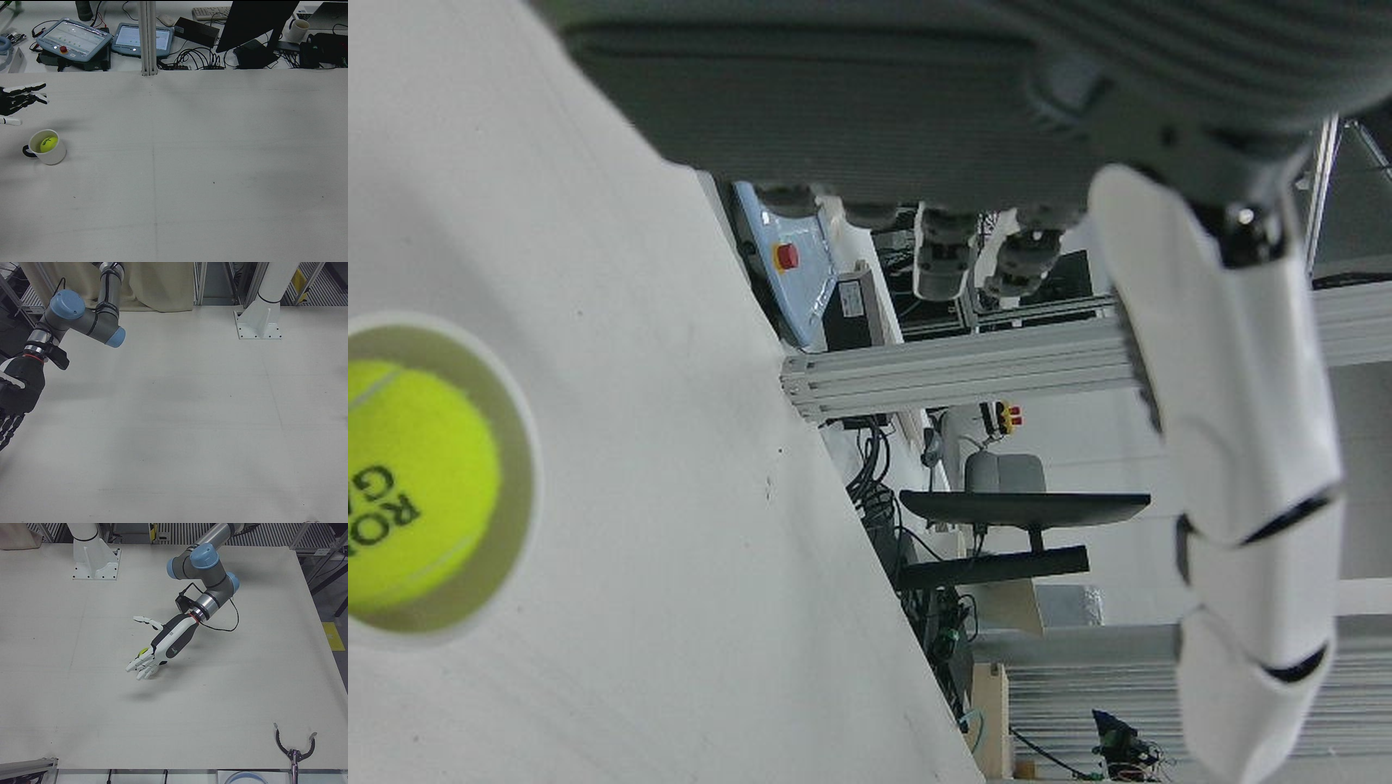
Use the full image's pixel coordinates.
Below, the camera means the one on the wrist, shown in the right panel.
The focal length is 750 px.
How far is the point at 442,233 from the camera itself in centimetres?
34.4

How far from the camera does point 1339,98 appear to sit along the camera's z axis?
0.064m

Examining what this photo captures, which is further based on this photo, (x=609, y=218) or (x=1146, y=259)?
(x=609, y=218)

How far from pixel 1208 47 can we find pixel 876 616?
94.7cm

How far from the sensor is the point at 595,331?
447 millimetres

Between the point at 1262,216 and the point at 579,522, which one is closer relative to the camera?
the point at 1262,216

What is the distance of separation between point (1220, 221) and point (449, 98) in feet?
1.273

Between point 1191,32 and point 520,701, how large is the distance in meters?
0.397

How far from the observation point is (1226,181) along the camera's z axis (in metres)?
0.071

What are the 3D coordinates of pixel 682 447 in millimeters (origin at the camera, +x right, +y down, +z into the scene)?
(-134, 42, 529)

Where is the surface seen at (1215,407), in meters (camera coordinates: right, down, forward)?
(0.037, 0.002, 0.082)

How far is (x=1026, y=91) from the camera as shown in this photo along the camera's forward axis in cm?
7.8

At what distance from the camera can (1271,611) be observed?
90 millimetres

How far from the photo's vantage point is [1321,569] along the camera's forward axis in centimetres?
8.8

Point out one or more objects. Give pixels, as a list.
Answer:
- ball [413,491]

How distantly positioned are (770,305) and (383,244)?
571 mm

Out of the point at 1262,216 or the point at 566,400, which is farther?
the point at 566,400

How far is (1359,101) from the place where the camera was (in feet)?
0.213
